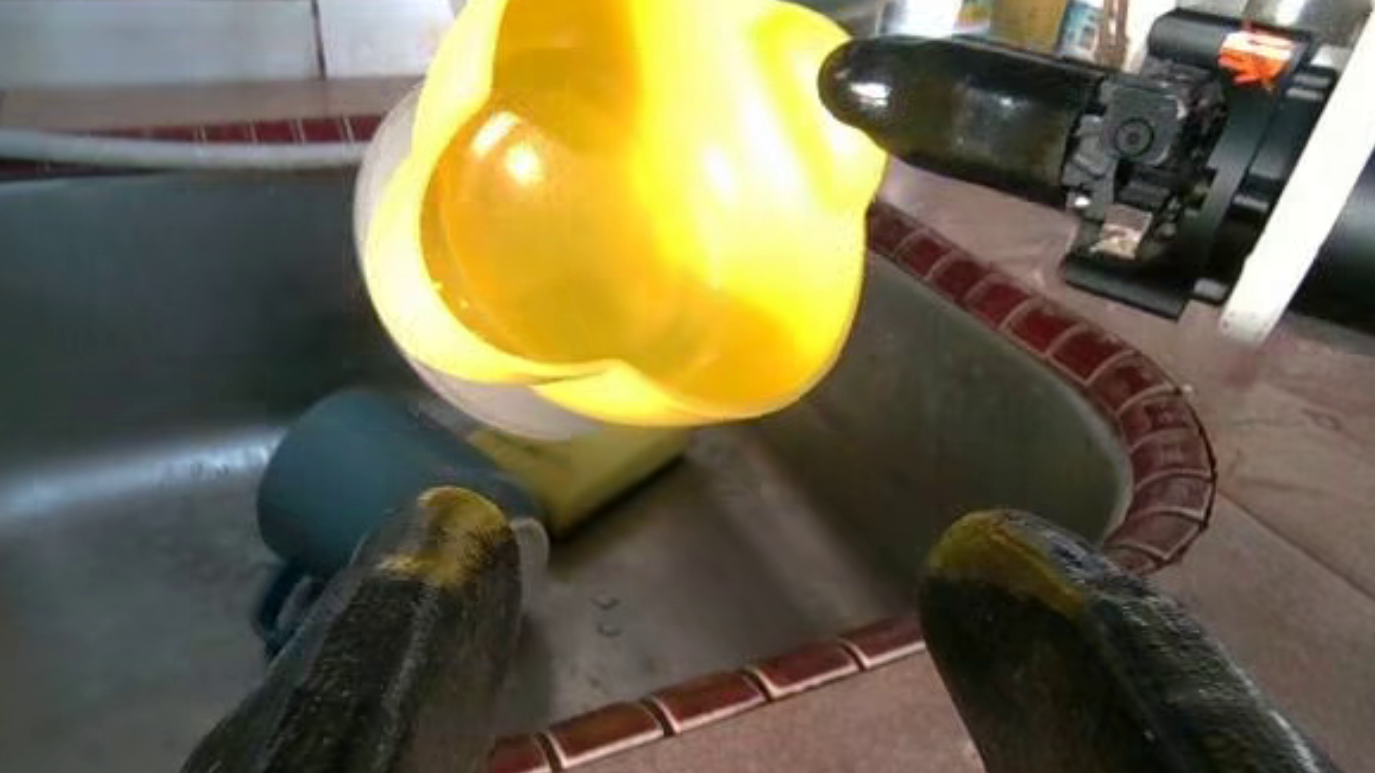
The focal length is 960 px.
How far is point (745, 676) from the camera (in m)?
0.17
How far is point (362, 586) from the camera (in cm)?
7.8
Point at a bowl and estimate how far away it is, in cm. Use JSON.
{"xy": [622, 181], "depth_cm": 24.6}
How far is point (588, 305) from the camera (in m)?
0.24
